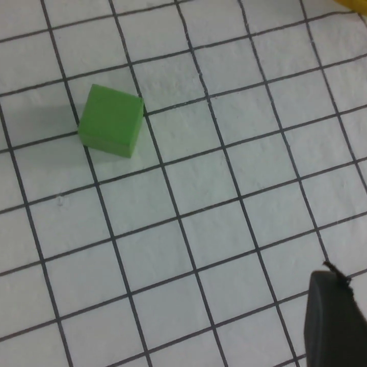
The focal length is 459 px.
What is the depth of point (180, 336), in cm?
32.0
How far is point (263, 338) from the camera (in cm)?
32.9
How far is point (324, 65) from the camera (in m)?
0.38
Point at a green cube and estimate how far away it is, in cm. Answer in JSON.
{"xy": [111, 119], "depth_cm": 30.6}
